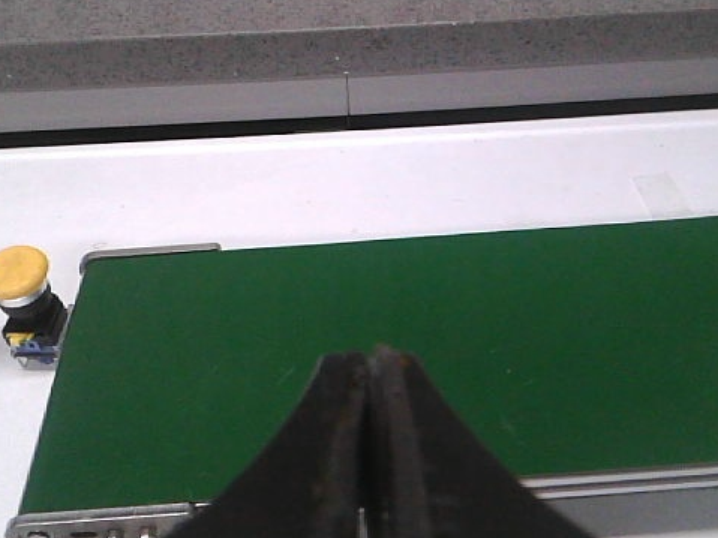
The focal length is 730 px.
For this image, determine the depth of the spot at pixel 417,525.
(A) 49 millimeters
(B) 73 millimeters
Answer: (B)
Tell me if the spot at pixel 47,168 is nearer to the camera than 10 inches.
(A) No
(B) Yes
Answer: (A)
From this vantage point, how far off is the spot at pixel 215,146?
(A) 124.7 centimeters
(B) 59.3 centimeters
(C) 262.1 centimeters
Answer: (B)
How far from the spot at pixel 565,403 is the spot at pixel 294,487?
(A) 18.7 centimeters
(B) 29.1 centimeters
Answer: (B)
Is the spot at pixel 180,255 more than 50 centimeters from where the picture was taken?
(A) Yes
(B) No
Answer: (B)
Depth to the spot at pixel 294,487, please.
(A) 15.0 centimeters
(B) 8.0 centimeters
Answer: (B)
